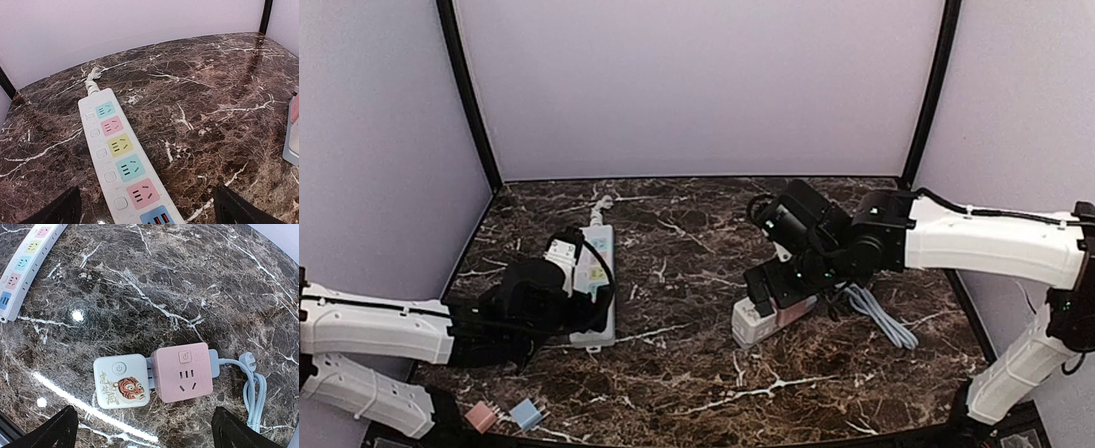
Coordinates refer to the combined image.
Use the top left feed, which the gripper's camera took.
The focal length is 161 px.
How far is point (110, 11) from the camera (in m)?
0.426
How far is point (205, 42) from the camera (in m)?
0.504
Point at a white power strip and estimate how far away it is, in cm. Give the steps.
Location: (117, 158)
Opposite edges: (96, 173), (142, 147)
Span in pixels = √((142 - 96)² + (173 - 147)²) = 53 px
Actual span ≈ 7.7 cm
Depth = focal length · actual span / span in pixels = 161 · 7.7 / 53 = 23.4 cm
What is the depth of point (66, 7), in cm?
36.8
